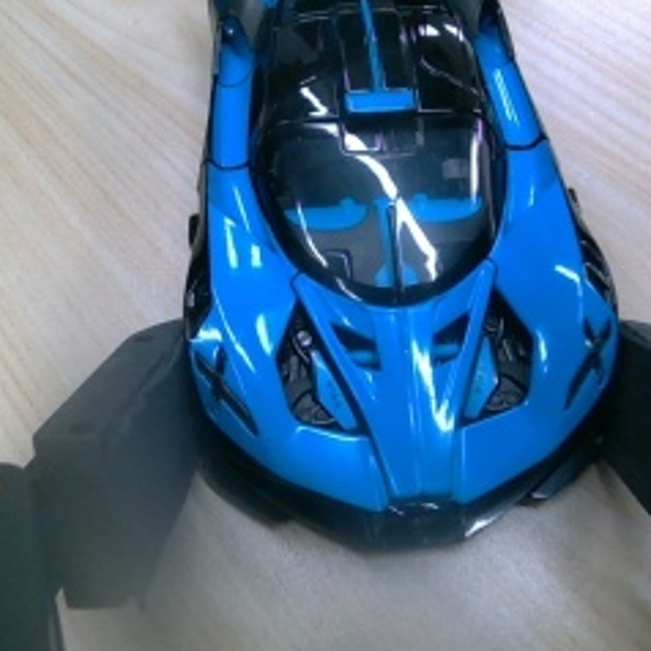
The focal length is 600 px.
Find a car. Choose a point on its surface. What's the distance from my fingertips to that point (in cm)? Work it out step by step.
Where the fingertips would meet: pixel (396, 356), depth ≈ 11.2 cm
Car: pixel (403, 324), depth ≈ 9.1 cm
Ahead = object depth − fingertip depth = 9.1 − 11.2 = -2.1 cm
Right of the fingertips ≈ -0.1 cm
Down from the fingertips ≈ -0.6 cm
Total distance = √(ahead² + right² + down²) = √((-2.1)² + (-0.1)² + (-0.6)²) = 2.2 cm
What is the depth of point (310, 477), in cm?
8.6
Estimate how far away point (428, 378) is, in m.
0.089
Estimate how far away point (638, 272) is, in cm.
12.2
